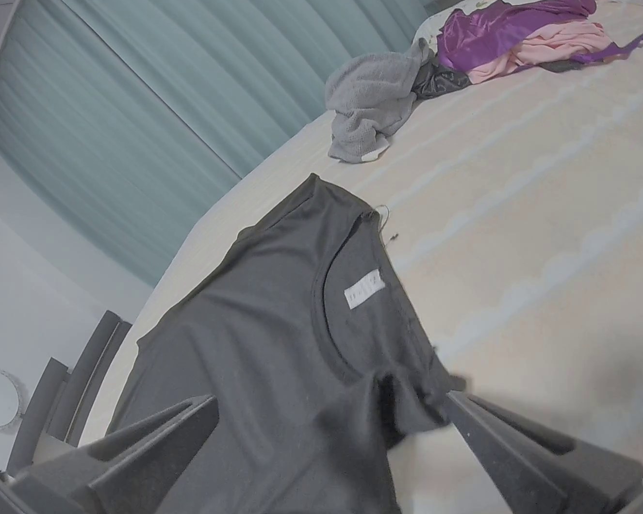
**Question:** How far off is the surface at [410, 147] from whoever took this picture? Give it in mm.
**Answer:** 302 mm

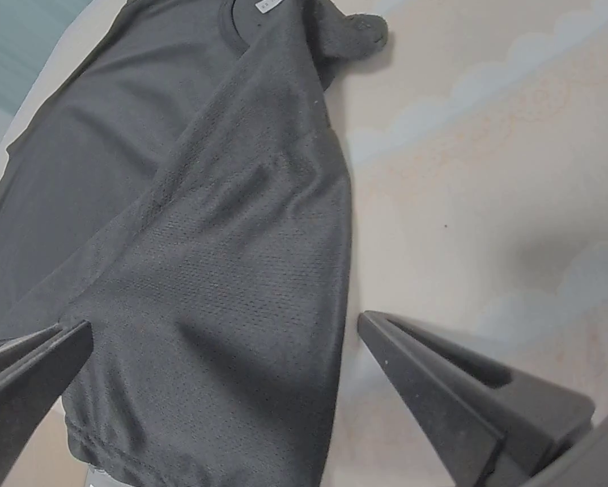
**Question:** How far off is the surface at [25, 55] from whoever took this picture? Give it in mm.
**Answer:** 1071 mm

